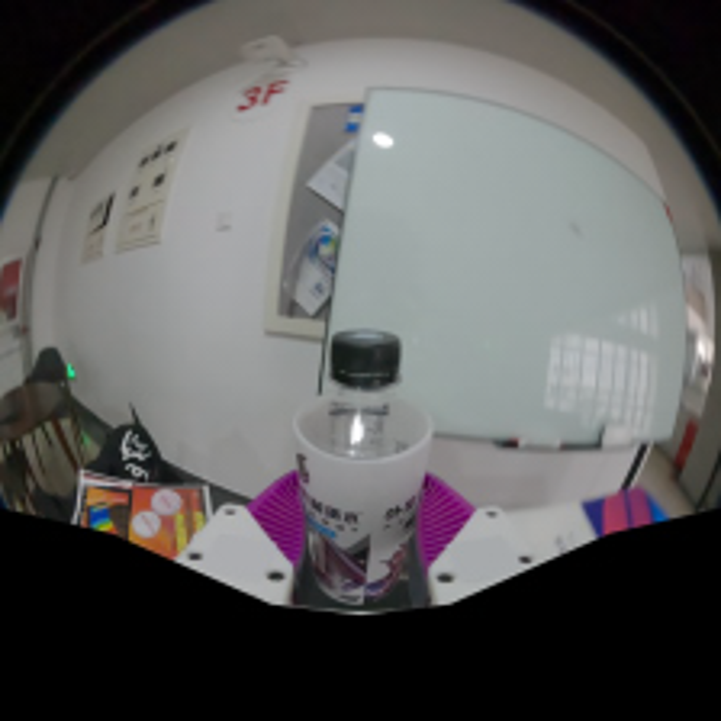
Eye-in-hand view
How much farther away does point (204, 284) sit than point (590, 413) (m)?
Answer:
0.567
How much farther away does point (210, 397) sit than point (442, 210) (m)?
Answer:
0.636
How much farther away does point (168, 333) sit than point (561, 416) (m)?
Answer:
0.628
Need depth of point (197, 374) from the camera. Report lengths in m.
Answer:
1.139
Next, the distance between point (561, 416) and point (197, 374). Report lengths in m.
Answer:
1.357
